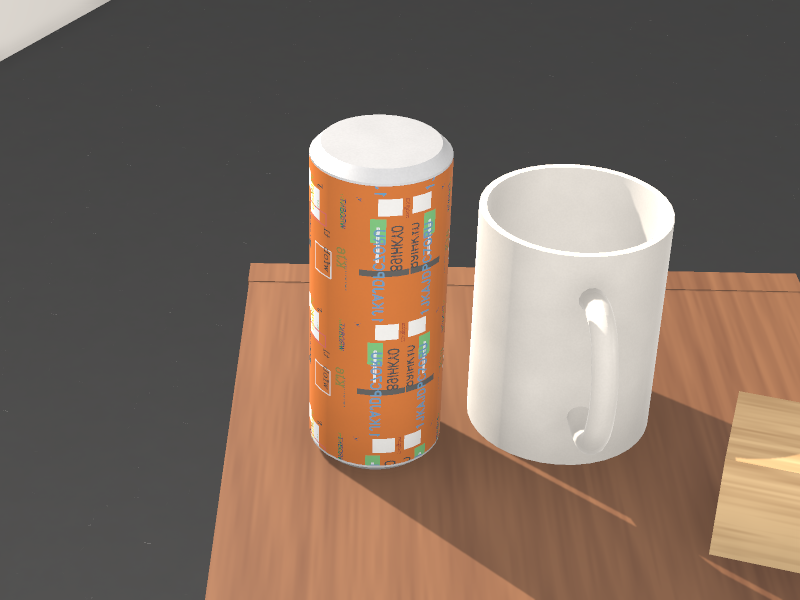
- the can at x=378, y=288 further than 1.3 m from cam
- no
- which of the surface at x=203, y=326 and the mug at x=565, y=310 does the camera see from farther away
- the surface at x=203, y=326
- how much further is the surface at x=24, y=133 than the surface at x=449, y=529 from the cam
Report lengths in meters.
- approximately 3.24 m
- I need the depth offset of the surface at x=119, y=389 relative to the surface at x=652, y=541, please. Report lengths in meters.
- approximately 2.34 m
- depth of the surface at x=99, y=430
Report lengths in meters.
- approximately 2.83 m
- If I drew a straight line from the can at x=378, y=288 to the mug at x=565, y=310, how long would it be? Report lengths in meters.
- approximately 0.07 m
